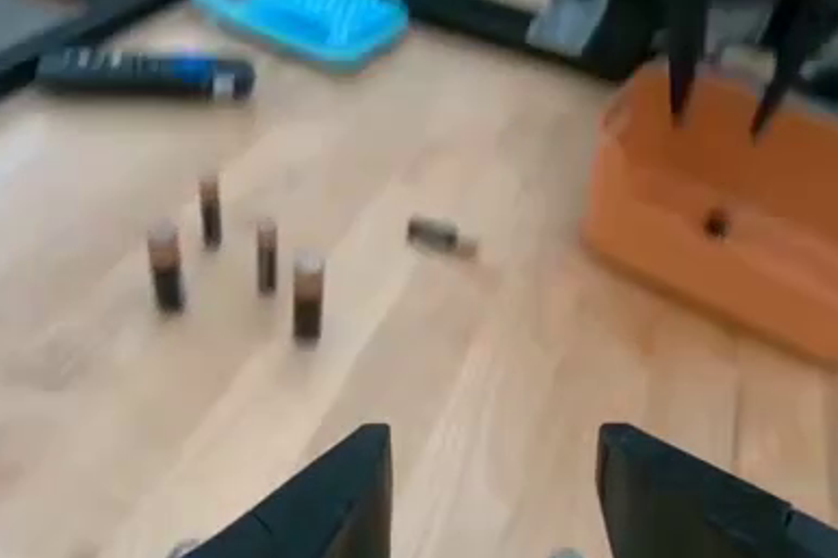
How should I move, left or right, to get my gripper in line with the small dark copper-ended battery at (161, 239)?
left
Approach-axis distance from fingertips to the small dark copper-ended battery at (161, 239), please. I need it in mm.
215
